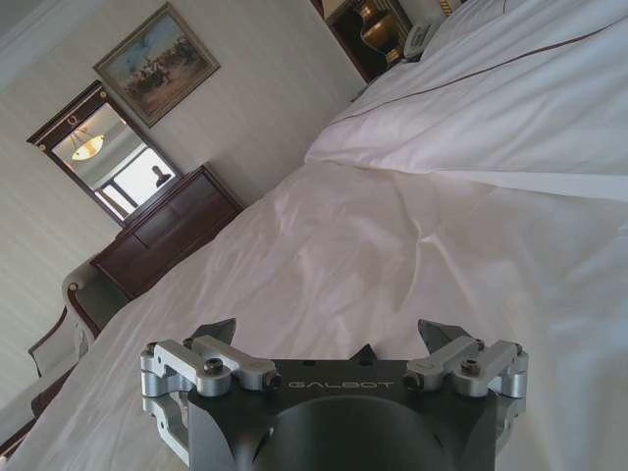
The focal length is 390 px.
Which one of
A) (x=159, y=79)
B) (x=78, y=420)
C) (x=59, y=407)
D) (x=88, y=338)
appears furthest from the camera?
(x=159, y=79)

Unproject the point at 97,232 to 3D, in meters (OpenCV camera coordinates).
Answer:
(-1.820, -0.059, 3.276)

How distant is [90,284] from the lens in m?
2.843

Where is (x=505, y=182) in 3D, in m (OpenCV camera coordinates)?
(0.225, -0.066, 0.439)

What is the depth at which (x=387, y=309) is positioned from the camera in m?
0.395

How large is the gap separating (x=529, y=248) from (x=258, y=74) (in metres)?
3.282

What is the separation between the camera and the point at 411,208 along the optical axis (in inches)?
23.29

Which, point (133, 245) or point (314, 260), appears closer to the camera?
point (314, 260)

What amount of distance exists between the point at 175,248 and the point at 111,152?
3.271ft

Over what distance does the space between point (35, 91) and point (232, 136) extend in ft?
5.012

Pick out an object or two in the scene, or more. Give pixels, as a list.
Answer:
- white sheet (412,236)

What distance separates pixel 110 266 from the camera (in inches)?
115.30

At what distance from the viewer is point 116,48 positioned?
2998 millimetres

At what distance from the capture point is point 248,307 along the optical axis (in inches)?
26.46

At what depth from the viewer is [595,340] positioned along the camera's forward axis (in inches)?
9.64

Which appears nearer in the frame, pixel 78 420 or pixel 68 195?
pixel 78 420

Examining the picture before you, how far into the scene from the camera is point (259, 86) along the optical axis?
128.56 inches

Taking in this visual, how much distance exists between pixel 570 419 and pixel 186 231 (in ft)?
9.742
